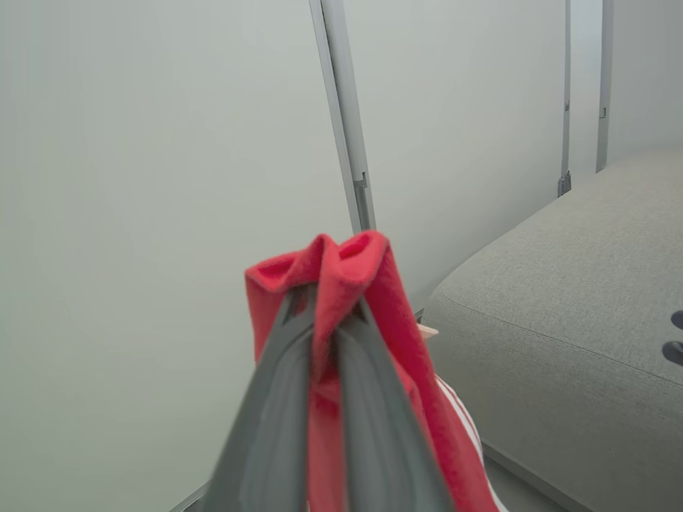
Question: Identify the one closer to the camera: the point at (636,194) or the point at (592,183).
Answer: point at (636,194)

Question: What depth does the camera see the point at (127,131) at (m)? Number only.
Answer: 0.447

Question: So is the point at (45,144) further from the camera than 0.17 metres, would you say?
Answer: Yes

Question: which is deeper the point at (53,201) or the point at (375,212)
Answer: point at (375,212)

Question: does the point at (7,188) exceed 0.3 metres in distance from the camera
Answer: Yes

